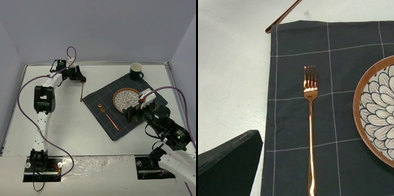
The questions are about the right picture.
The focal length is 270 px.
What's the depth of the surface at (x=276, y=92) in this frame? (Unit: millimetres) Format: JSON
=> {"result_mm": 462}
I need the actual distance from the copper fork at (x=310, y=132) to the surface at (x=328, y=78), not the on-screen one. (Unit: millimetres) Format: JSON
=> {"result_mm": 102}
So which is further, the surface at (x=382, y=174) or the surface at (x=252, y=27)? Format: JSON
=> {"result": "surface at (x=252, y=27)"}
Depth order question: does the surface at (x=287, y=168) come after the surface at (x=328, y=78) going away from the camera? Format: JSON
=> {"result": false}
